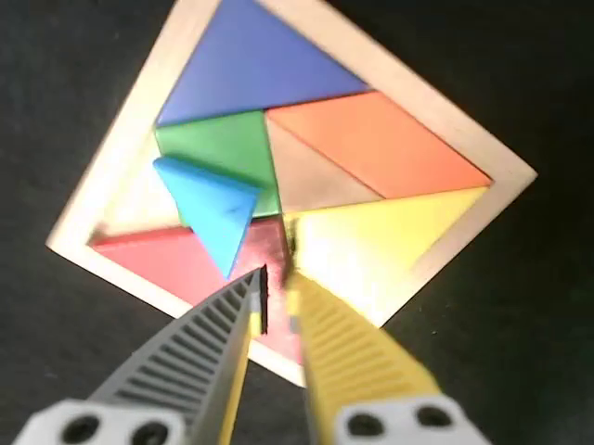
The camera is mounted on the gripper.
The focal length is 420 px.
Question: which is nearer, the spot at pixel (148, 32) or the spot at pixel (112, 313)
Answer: the spot at pixel (148, 32)

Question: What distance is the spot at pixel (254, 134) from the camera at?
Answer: 5.1in

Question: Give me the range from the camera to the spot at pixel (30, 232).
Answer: 6.2in

